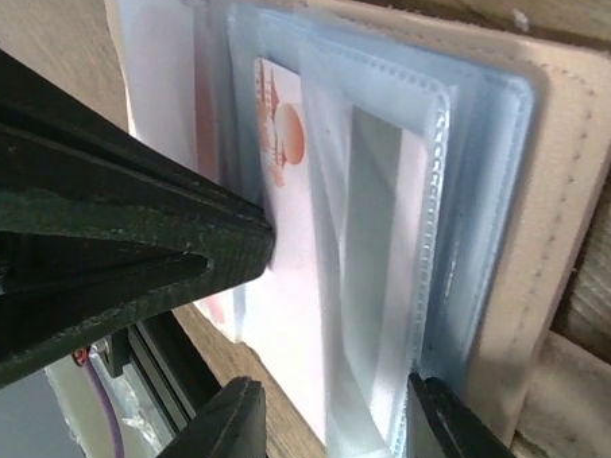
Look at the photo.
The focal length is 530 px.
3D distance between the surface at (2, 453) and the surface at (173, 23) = 3656 mm
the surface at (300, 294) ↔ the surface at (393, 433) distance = 35 mm
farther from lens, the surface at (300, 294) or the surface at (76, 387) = the surface at (76, 387)
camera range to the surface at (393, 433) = 103 mm
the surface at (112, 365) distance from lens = 317 mm
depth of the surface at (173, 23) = 126 mm
